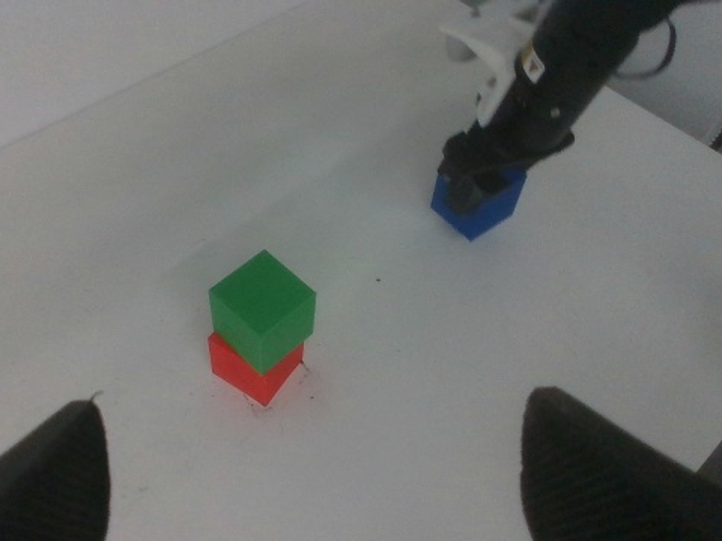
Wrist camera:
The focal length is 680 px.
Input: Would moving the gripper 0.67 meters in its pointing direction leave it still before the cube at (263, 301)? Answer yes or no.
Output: no
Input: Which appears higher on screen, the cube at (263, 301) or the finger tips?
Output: the cube at (263, 301)
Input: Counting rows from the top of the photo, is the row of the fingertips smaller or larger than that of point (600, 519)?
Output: smaller
